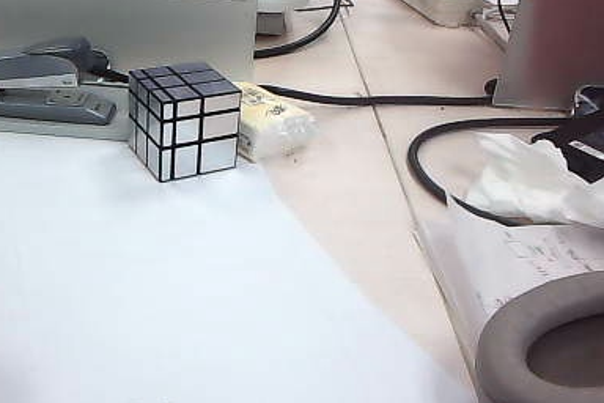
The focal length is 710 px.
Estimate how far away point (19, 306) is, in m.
0.354
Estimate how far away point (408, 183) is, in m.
0.487
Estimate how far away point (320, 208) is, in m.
0.451
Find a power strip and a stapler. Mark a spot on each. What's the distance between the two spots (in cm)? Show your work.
Power strip: at (445, 7), depth ≈ 80.4 cm
Stapler: at (19, 82), depth ≈ 52.7 cm
Offset across the image ≈ 41.7 cm
Depth offset = 80.4 − 52.7 = 27.7 cm
Distance = √(offset across the image² + depth offset²) = √(41.7² + 27.7²) = 50.1 cm
